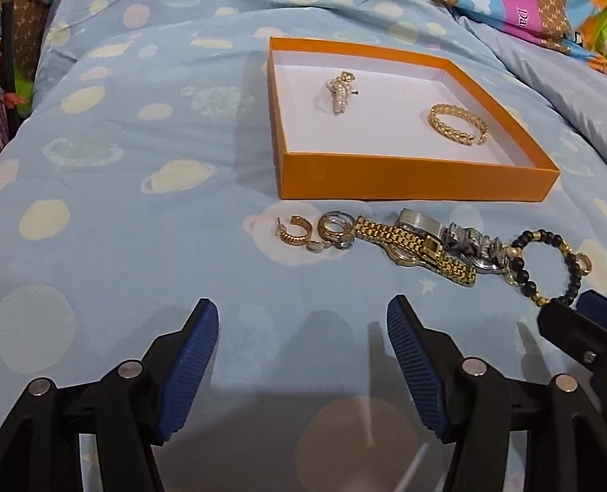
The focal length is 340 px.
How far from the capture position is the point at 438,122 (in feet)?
0.837

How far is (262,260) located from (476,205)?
14.3 cm

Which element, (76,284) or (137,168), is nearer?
(76,284)

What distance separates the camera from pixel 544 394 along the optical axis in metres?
0.067

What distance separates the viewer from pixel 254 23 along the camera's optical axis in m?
0.375

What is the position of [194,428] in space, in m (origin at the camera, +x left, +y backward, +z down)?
(0.040, -0.108, 0.069)

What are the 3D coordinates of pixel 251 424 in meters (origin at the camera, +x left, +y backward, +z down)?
(0.019, -0.113, 0.067)

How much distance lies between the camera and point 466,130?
0.269 m

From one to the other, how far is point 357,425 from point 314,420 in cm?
1.7

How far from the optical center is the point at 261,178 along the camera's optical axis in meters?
0.196

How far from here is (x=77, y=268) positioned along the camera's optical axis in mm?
141

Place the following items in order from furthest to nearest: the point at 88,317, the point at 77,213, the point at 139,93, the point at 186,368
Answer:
the point at 139,93 → the point at 77,213 → the point at 88,317 → the point at 186,368

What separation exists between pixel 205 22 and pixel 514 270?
1.489 ft

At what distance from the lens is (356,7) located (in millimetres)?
411

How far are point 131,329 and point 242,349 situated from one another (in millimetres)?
49

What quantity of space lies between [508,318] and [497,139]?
18.7 cm

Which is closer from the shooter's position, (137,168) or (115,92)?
(137,168)

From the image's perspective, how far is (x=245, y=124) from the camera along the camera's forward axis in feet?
0.757

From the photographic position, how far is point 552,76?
0.400 meters

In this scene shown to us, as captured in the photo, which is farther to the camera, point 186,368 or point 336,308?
point 336,308

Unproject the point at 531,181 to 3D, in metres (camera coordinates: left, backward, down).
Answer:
(-0.161, -0.195, -0.042)

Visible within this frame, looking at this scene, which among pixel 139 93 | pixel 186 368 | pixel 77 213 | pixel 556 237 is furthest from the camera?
pixel 139 93

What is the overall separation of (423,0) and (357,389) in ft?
2.128
